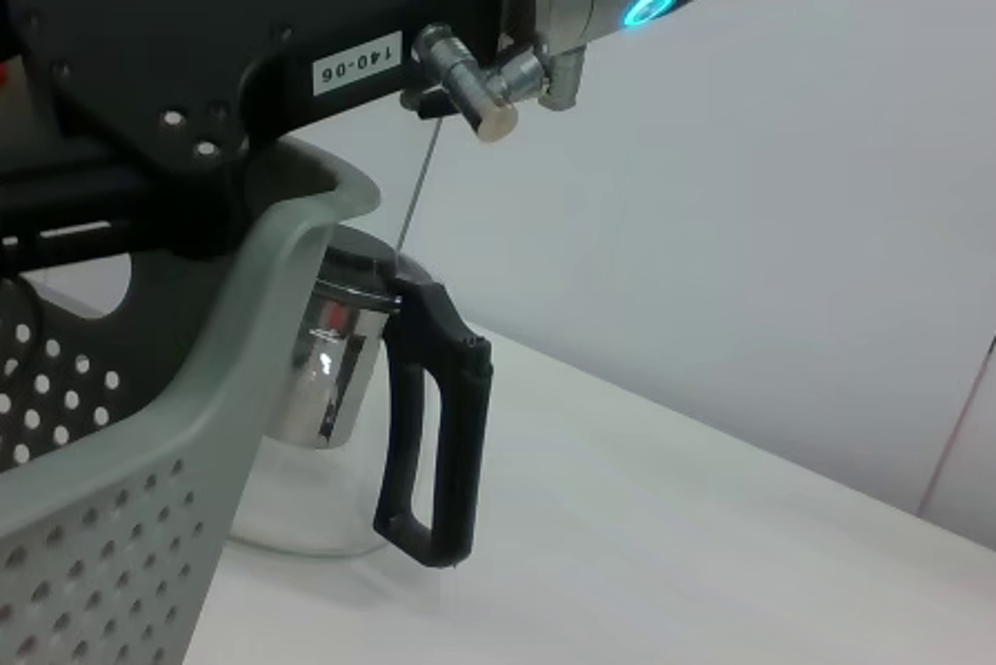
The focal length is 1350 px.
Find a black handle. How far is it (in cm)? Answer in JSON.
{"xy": [430, 339], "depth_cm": 51.9}
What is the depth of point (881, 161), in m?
0.860
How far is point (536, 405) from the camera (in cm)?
83.2
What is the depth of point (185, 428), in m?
0.232
